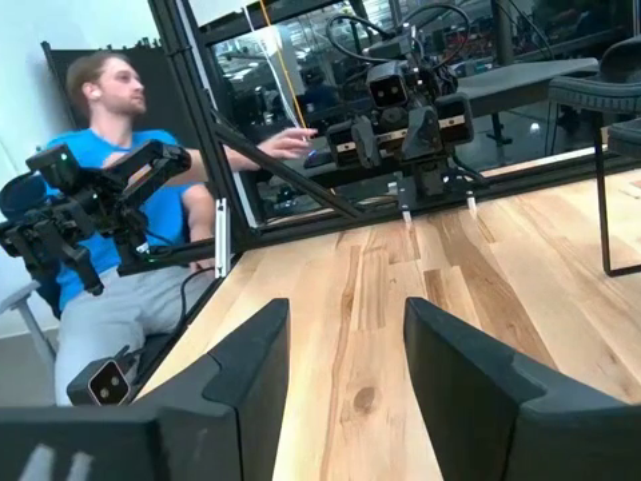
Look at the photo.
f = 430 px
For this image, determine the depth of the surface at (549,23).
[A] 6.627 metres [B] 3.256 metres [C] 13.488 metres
[B]
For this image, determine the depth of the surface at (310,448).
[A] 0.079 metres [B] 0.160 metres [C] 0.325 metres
[C]
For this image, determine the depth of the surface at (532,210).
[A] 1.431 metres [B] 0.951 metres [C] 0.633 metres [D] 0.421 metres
[C]
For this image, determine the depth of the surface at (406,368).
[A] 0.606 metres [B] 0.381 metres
[B]
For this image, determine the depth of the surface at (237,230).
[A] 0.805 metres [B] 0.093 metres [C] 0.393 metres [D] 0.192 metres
[A]
